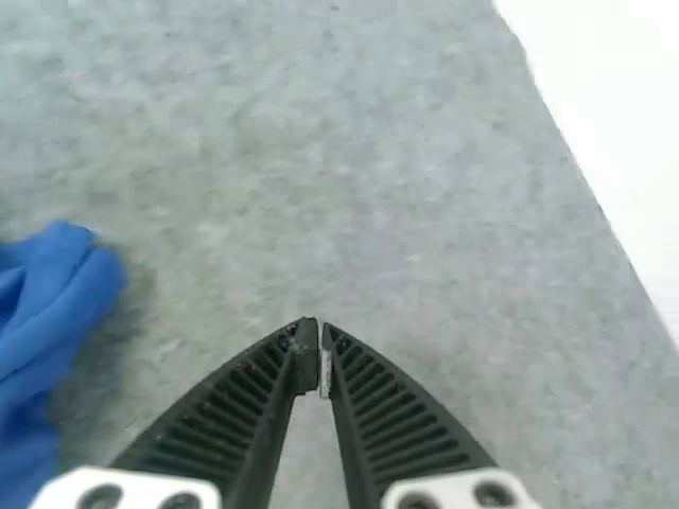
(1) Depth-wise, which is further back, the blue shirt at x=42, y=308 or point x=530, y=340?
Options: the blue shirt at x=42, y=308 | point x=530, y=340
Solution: point x=530, y=340
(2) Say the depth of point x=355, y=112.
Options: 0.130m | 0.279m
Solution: 0.279m
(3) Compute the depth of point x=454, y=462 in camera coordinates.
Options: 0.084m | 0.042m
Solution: 0.084m
